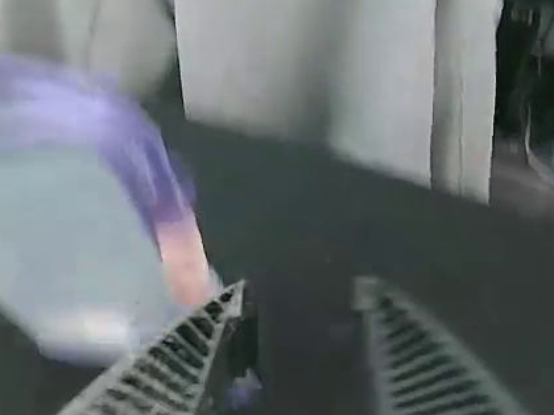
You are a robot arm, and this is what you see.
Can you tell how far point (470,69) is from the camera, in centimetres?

64.4

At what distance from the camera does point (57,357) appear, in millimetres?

369

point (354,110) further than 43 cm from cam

yes

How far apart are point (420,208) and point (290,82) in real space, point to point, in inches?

11.0

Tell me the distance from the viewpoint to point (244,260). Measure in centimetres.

41.9

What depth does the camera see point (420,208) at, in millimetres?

452

